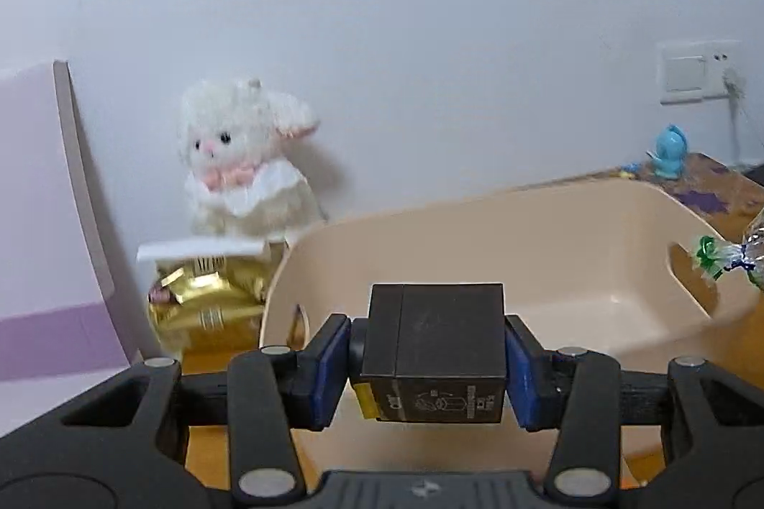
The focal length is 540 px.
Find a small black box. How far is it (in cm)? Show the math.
Pixel: (434, 340)
Endpoints: (363, 353), (505, 353)
Apparent size = 505 - 363 = 142 px
Physical size ≈ 3.5 cm
Depth = focal length * physical size / apparent size = 540 * 3.5 / 142 = 13.3 cm
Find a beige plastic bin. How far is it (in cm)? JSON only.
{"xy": [578, 256], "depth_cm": 46.0}
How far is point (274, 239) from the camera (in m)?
0.544
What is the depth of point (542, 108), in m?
0.710
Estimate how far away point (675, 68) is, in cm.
72.6
